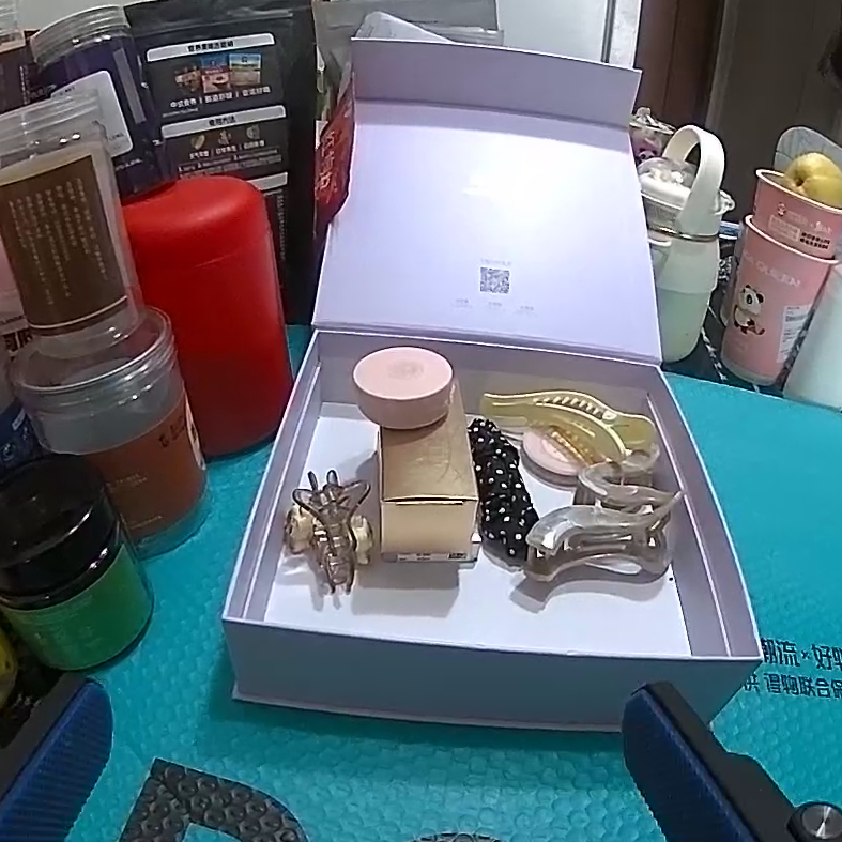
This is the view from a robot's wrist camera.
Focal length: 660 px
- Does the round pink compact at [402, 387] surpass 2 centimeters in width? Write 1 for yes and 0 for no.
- 1
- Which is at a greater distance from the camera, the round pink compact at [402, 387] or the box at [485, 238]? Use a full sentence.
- Looking at the round pink compact at [402, 387] and the box at [485, 238], the one further back is the box.
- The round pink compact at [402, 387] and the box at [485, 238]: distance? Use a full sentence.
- As the crow flies, the round pink compact at [402, 387] to the box at [485, 238] is 6.5 inches.
